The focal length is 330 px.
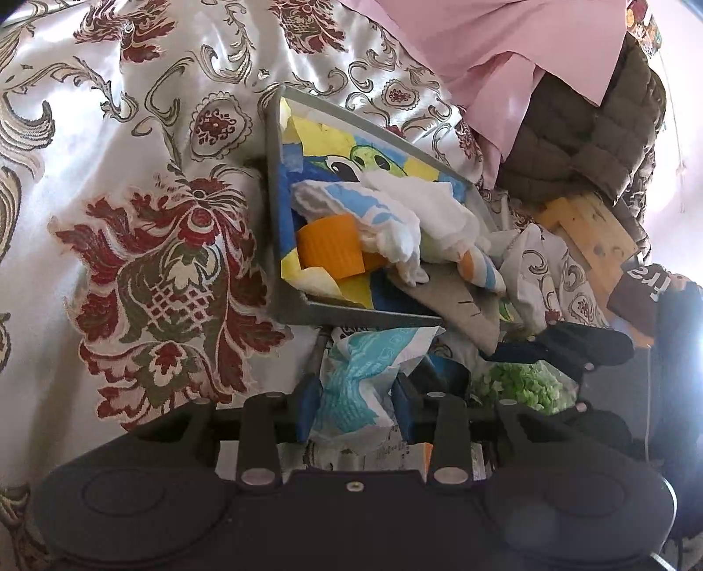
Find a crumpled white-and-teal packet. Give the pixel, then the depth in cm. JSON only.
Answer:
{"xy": [365, 377], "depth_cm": 13.7}

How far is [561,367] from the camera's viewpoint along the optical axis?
218 mm

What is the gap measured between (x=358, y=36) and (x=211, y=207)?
443 millimetres

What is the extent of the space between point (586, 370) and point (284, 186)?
0.254 m

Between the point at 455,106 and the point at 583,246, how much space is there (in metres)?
0.410

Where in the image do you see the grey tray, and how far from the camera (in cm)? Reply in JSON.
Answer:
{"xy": [272, 211], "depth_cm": 21.3}

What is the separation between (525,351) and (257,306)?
0.213m

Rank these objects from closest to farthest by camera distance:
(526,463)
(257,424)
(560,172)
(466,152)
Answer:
(526,463) < (257,424) < (466,152) < (560,172)

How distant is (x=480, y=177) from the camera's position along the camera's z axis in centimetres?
56.7

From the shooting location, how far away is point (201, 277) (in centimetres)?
15.3

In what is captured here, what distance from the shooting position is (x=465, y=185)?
0.501 meters

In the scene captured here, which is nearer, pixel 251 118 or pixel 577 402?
pixel 577 402

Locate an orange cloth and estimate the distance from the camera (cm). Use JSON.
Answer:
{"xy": [329, 243], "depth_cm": 20.3}

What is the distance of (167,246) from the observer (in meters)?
0.150

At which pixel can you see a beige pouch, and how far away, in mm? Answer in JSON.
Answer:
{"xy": [458, 308], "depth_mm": 264}

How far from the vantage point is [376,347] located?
0.152 meters

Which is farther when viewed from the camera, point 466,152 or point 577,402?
point 466,152

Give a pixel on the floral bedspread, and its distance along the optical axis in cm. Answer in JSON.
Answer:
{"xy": [132, 184], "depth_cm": 15.9}

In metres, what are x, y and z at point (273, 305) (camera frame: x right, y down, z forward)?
(-0.053, 0.001, 0.210)

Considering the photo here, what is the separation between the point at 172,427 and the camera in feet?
0.254

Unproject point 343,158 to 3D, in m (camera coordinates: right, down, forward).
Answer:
(-0.013, -0.162, 0.343)

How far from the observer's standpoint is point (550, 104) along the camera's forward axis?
0.576 m
